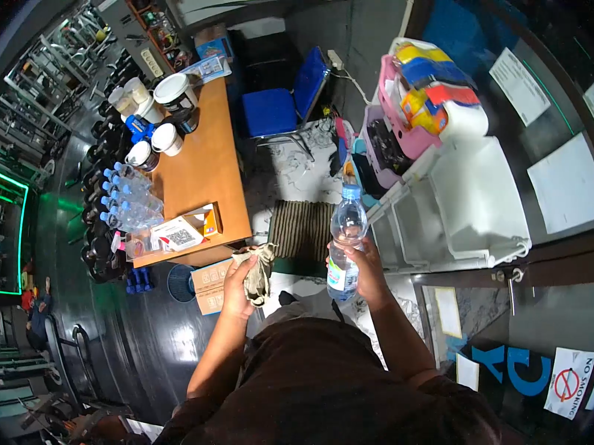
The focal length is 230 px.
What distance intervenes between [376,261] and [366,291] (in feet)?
0.197

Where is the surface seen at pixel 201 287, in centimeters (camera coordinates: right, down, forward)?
(-54.5, 36.9, 118.2)

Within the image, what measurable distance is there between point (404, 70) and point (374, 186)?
25.85 inches

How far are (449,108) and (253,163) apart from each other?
153.9 centimetres

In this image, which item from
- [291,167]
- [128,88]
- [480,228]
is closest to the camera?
[480,228]

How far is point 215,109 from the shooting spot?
1008 mm

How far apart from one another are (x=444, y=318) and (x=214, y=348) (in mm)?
1259

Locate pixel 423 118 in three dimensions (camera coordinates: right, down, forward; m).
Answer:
(0.396, -0.326, 0.577)

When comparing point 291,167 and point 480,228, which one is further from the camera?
point 291,167

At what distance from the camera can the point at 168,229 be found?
697 mm

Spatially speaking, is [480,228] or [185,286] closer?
[480,228]

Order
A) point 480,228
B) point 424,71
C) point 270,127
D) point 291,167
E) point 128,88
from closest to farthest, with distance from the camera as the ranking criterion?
1. point 424,71
2. point 480,228
3. point 128,88
4. point 270,127
5. point 291,167

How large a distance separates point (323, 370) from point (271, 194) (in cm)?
144.3

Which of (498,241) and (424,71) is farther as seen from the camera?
(498,241)

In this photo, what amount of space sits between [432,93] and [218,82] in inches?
44.82

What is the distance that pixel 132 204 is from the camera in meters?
0.713

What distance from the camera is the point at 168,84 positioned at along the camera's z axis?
0.857 m

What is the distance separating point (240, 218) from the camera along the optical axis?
87.7 centimetres

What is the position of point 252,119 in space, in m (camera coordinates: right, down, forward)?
(-0.281, -0.667, 1.342)

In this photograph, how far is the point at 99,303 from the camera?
150.5cm

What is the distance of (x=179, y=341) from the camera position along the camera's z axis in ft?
4.750

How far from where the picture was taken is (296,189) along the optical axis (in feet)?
5.363

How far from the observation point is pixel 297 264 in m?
1.519
